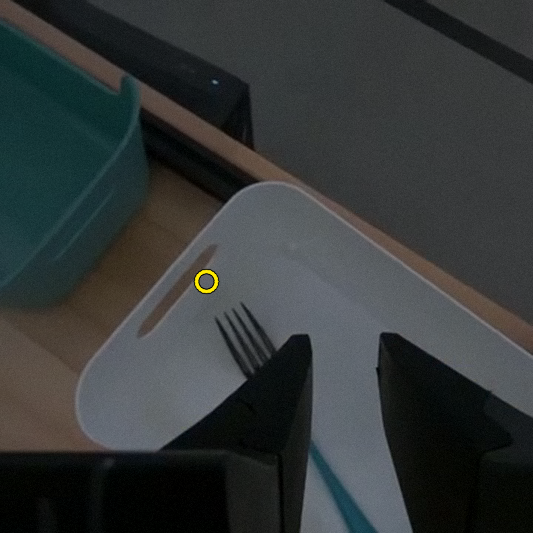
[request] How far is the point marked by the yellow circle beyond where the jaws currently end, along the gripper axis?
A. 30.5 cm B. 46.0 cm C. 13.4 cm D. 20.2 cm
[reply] C.
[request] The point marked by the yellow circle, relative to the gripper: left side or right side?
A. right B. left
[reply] B.
